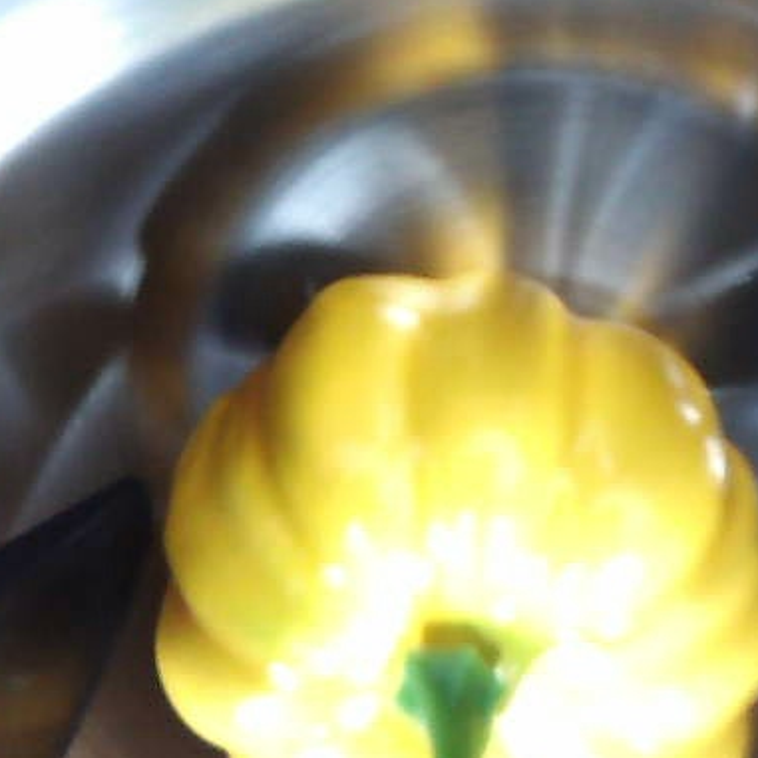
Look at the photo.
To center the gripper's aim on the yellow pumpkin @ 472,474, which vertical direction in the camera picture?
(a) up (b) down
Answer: a
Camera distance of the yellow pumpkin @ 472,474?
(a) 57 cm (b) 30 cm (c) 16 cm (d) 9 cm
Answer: d
